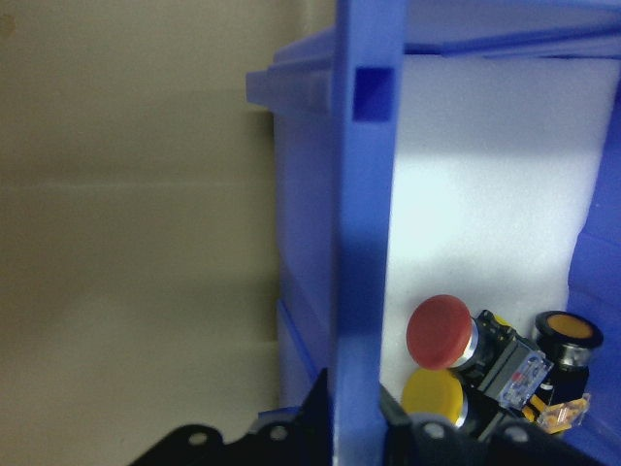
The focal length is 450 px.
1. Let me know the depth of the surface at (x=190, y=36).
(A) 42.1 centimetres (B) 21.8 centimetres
(B)
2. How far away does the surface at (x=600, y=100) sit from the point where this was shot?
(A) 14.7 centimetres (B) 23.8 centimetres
(B)
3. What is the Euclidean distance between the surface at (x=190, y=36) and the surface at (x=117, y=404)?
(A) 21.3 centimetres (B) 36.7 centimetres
(A)
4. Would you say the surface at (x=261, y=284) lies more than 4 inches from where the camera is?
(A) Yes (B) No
(A)
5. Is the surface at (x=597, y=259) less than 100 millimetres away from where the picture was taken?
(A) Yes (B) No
(B)
